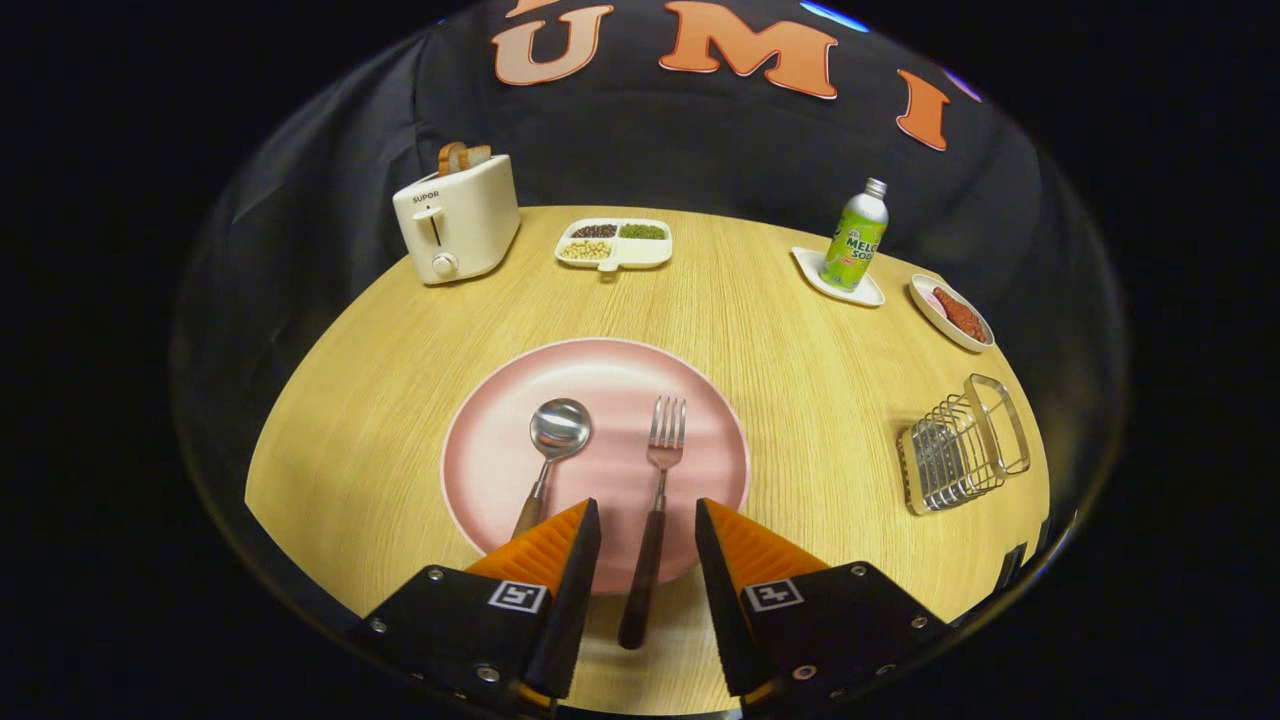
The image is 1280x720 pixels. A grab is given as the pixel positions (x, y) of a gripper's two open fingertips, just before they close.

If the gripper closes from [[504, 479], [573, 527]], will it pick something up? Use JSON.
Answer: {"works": true}

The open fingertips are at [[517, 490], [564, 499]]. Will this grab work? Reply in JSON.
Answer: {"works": true}

